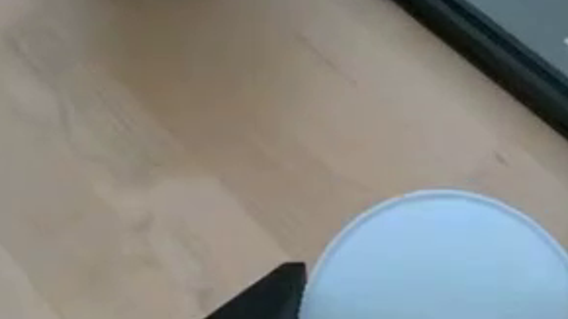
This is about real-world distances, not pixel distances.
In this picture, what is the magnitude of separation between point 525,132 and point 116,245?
0.220 meters

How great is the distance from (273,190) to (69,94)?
12.3 centimetres

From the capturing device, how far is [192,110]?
349 mm

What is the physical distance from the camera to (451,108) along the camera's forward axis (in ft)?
1.138

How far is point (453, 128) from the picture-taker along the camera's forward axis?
0.340 m

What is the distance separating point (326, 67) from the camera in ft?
1.190

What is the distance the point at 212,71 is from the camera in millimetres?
362

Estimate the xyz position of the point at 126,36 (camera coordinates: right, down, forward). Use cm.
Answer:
(-8.7, -6.9, 37.6)

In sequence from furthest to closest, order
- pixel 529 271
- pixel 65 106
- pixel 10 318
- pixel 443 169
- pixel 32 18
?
pixel 32 18
pixel 65 106
pixel 443 169
pixel 10 318
pixel 529 271

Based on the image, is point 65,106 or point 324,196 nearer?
point 324,196

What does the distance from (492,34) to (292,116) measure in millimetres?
123

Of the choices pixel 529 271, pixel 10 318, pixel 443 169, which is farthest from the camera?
pixel 443 169

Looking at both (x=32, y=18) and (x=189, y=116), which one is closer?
(x=189, y=116)

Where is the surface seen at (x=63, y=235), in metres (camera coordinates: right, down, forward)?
(-0.101, 0.036, 0.313)

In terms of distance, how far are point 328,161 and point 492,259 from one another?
0.239 metres

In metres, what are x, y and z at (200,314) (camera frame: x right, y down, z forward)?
(-0.036, 0.070, 0.291)

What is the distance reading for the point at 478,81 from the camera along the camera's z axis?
35.6cm

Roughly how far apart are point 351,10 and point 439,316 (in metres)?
0.315

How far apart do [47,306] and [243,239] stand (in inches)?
3.55

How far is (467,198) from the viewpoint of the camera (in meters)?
0.097

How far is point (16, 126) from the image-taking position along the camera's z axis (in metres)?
0.346

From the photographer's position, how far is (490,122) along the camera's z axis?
342 mm

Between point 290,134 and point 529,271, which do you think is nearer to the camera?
point 529,271
